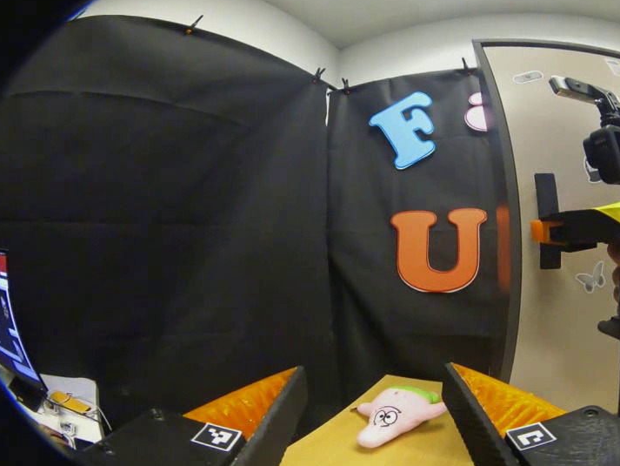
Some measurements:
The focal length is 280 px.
Looking at this photo, what's the depth of the spot at (513, 360) in inches?
11 inches.
Please give distance of the spot at (404, 429) from the spot at (168, 384). [inches]
25 inches.
distance camera the spot at (510, 287)
[inches]
12 inches.
What is the depth value of the spot at (382, 232) in inches?
38 inches.
Tell me how far into the scene the spot at (168, 384) sits, measured from the camera. [inches]
24 inches.
Say the depth of the spot at (308, 325). [inches]
37 inches.
